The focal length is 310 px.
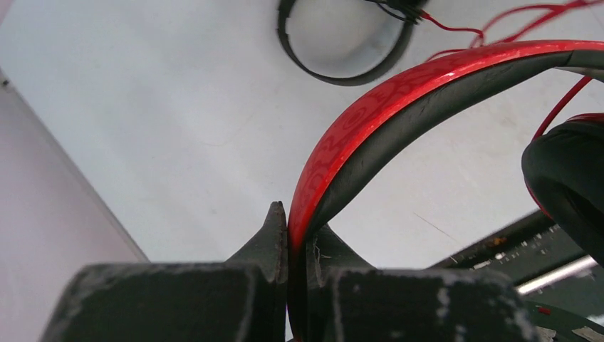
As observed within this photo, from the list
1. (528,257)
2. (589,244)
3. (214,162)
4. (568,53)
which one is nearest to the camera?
(568,53)

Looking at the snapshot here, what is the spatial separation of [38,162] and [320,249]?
68.0 cm

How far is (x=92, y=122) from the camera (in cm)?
50.1

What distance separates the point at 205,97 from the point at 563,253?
494 millimetres

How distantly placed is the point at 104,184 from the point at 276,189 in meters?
0.317

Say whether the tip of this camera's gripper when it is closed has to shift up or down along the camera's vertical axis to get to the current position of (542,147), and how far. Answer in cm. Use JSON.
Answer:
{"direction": "up", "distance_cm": 2.8}

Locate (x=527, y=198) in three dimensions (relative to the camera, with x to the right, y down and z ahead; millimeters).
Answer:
(262, 31, 356)

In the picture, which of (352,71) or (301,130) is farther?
(301,130)

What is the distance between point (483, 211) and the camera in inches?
14.62

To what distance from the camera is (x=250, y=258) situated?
80 millimetres

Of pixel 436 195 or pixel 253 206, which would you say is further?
pixel 253 206

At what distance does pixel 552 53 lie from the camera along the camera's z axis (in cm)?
9.0

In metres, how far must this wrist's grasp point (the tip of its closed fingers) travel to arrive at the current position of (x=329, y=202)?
0.054

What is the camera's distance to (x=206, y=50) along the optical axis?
16.54 inches

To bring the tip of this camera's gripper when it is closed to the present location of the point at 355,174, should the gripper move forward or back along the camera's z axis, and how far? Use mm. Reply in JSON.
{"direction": "back", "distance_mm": 54}

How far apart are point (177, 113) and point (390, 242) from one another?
357 millimetres

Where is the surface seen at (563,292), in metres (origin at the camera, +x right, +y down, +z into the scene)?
(0.309, 0.144, 0.361)

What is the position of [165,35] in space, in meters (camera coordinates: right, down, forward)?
(-0.197, -0.194, 0.431)

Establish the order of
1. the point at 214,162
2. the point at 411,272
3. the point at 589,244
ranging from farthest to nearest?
the point at 214,162 > the point at 589,244 > the point at 411,272

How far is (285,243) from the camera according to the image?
0.307ft

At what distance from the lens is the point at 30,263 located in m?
0.462

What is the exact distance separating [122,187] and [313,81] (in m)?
0.372

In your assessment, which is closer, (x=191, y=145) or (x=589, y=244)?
(x=589, y=244)

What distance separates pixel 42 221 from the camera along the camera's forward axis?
507 mm

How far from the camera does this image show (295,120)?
0.408 metres

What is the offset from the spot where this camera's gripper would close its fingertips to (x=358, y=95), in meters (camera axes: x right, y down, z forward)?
(0.070, -0.113, 0.231)

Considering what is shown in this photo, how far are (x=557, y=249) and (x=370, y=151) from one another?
393 millimetres
